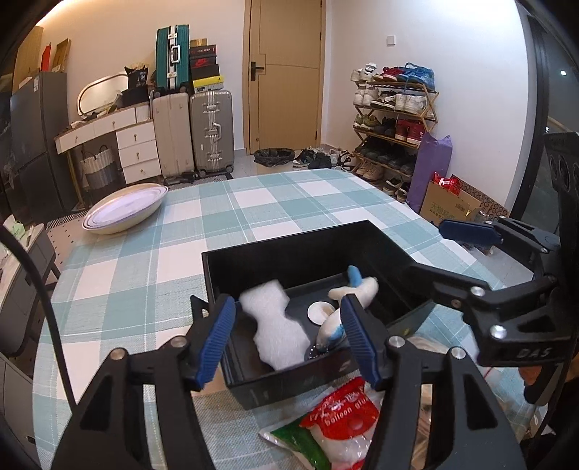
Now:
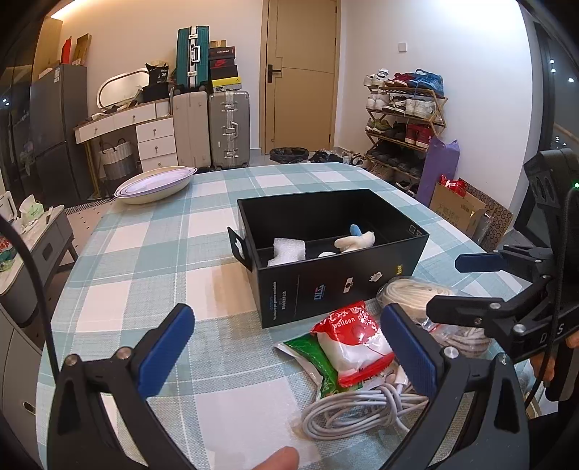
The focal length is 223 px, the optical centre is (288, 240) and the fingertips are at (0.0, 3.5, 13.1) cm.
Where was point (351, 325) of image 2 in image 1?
[347, 418]
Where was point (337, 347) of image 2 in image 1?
[330, 445]
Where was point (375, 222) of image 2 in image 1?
[377, 263]
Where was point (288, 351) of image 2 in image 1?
[276, 441]
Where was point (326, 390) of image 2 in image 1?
out of view
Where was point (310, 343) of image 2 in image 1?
[300, 433]
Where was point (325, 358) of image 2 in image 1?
[318, 448]
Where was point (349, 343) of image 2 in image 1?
[344, 438]
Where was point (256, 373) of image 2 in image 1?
[242, 460]
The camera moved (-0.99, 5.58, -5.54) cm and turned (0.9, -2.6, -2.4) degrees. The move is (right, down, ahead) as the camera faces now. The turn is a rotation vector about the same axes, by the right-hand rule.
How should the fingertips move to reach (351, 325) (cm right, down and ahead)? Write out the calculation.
Same point in image 1: (347, 418)
Lens distortion: too large to triangulate
Depth ~ 16.3 cm
Right of the camera ~ 5.0 cm
Down from the camera ~ 6.8 cm
Offset = (right, down, depth) - fingertips = (5.0, 6.8, 16.3) - (0.0, 3.5, 13.1) = (5.0, 3.3, 3.2) cm
Would the fingertips close on that exact spot? no
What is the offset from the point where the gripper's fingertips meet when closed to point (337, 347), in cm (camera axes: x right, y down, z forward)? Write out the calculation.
Same point in image 1: (330, 445)
Lens distortion: too large to triangulate
Depth ~ 14.9 cm
Right of the camera ~ 3.6 cm
Down from the camera ~ 8.0 cm
Offset = (right, down, depth) - fingertips = (3.6, 8.0, 14.9) - (0.0, 3.5, 13.1) = (3.6, 4.5, 1.8) cm
Would the fingertips close on that exact spot? no
